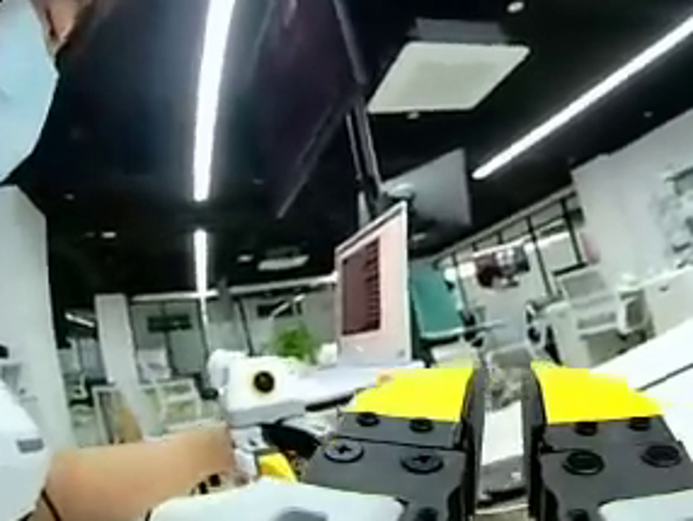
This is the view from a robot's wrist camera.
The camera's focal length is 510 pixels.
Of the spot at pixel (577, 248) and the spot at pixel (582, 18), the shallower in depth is the spot at pixel (582, 18).
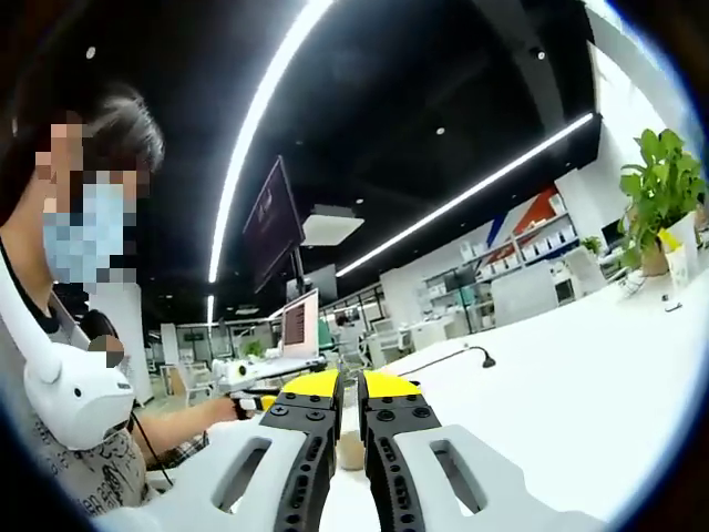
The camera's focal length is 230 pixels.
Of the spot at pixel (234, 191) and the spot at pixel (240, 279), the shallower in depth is the spot at pixel (234, 191).
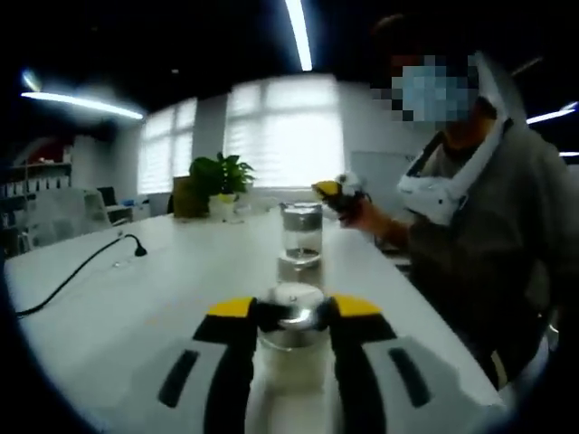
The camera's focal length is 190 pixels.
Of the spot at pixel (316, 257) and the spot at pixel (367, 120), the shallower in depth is the spot at pixel (316, 257).
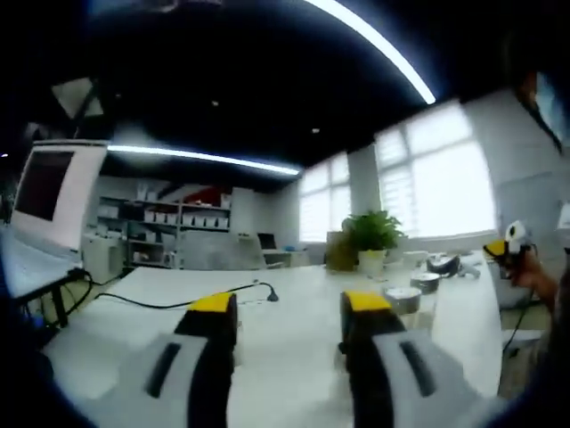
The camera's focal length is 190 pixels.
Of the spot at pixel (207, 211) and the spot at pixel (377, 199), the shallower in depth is the spot at pixel (377, 199).
